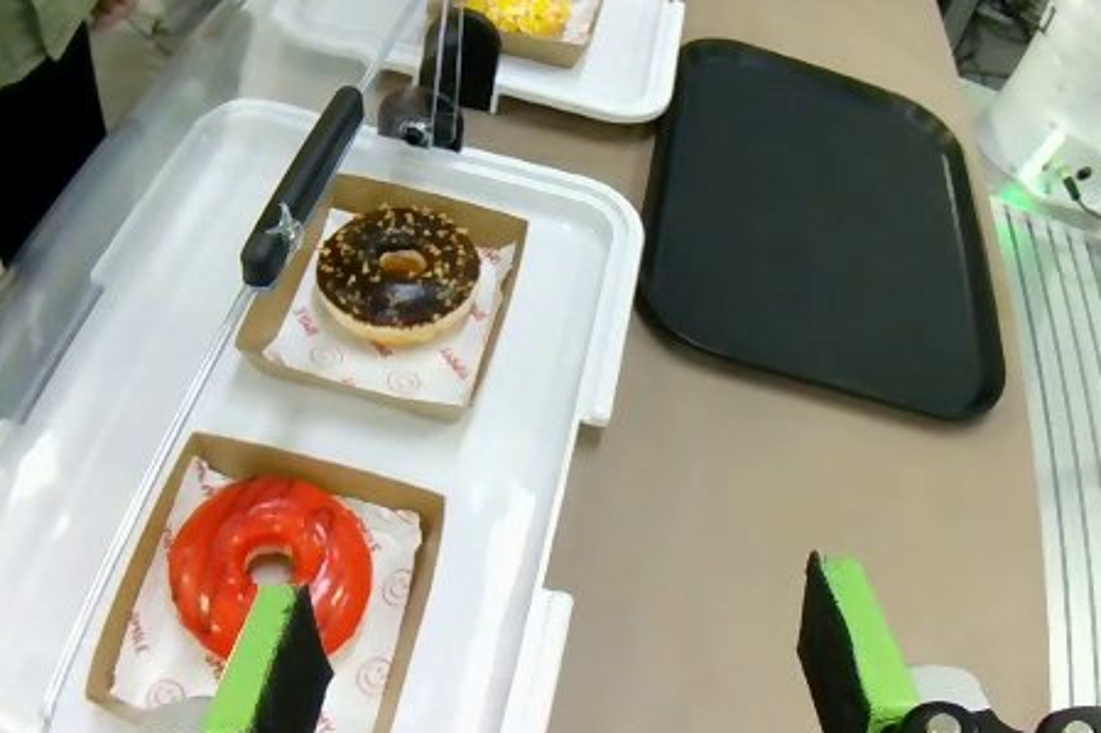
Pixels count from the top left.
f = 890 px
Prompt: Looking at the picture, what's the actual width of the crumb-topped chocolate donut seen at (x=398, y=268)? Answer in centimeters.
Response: 9.1 cm

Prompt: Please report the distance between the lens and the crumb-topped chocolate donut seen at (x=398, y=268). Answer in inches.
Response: 19.8 in

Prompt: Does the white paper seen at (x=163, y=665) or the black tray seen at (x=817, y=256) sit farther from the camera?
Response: the black tray

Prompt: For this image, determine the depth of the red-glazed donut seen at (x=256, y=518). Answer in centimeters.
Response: 38.7 cm

